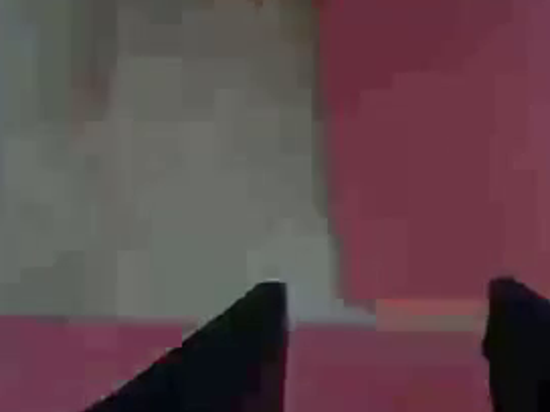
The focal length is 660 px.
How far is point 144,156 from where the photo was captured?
17.5 cm

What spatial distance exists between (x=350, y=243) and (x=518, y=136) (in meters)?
0.055

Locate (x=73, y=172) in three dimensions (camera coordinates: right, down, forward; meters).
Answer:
(-0.053, -0.009, 0.175)

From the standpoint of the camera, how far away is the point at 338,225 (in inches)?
6.61

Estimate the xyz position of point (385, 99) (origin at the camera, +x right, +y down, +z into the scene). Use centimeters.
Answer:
(3.0, -2.9, 17.8)

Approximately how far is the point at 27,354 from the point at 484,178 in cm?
12.4

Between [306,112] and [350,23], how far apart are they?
0.031 m

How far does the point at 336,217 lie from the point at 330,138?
0.022m

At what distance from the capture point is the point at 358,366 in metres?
0.158

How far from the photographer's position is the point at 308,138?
17.4 centimetres

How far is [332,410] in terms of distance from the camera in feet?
0.509

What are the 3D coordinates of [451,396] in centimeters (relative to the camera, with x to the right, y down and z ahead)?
(4.2, 4.5, 15.4)

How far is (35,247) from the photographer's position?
170 mm

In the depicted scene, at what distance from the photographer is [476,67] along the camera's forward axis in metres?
0.179

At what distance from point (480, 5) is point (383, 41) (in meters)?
0.031

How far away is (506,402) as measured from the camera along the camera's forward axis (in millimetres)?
90

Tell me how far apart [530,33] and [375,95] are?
4.9 cm

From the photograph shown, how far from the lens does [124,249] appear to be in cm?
16.9
